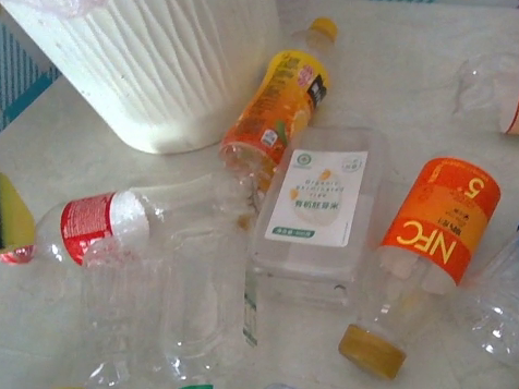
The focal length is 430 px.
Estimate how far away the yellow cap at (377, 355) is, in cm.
25.4
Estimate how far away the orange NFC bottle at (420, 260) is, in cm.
28.0
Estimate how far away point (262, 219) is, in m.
0.316
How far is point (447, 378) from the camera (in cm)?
27.6
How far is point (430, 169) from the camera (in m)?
0.294
